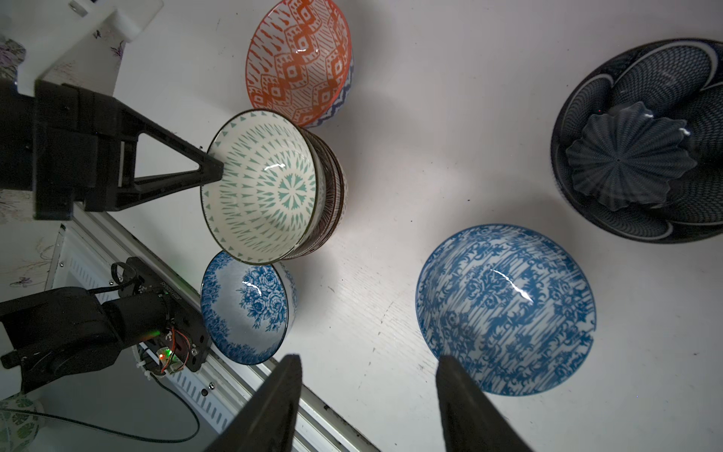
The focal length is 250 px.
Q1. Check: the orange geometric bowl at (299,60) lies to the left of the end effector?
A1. Yes

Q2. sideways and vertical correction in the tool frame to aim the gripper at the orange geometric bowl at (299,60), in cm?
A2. Left 7.3 centimeters; up 11.5 centimeters

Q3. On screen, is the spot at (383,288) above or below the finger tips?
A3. Above

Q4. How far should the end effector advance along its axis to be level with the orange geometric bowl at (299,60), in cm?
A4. 26.6 centimeters

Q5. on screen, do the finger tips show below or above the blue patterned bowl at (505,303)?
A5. Below

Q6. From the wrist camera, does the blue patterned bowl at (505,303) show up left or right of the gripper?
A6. Right

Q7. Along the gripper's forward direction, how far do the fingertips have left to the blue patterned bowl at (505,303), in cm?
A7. 10.9 centimeters

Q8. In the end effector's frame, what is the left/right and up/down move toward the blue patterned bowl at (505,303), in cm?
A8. Right 12.5 centimeters; down 7.0 centimeters

